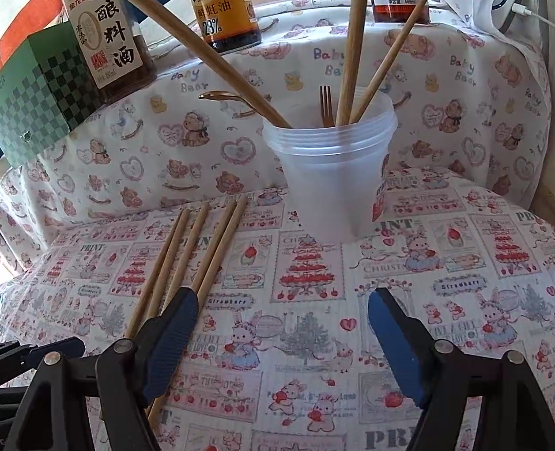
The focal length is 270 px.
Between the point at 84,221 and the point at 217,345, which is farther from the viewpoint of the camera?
the point at 84,221

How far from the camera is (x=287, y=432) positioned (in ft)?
0.396

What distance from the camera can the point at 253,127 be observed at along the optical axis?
0.244m

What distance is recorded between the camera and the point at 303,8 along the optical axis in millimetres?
251

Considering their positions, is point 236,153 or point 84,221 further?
point 84,221

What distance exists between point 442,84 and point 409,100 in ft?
0.130

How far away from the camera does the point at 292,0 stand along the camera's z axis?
0.250 m

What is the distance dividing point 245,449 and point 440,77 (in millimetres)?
325

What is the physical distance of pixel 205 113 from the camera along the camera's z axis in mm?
235

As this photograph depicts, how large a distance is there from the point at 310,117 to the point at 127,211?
258mm

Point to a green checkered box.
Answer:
(40, 93)

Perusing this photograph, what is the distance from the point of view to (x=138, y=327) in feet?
0.646

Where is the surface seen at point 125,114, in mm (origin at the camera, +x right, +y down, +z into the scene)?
(-158, -113, 231)

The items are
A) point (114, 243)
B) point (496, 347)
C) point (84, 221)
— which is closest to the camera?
point (496, 347)

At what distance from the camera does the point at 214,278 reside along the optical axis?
219 millimetres

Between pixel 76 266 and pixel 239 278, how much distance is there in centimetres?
24.2

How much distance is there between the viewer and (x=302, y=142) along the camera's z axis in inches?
6.07

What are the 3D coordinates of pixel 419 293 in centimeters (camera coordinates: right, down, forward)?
(9.7, 4.8, 16.4)
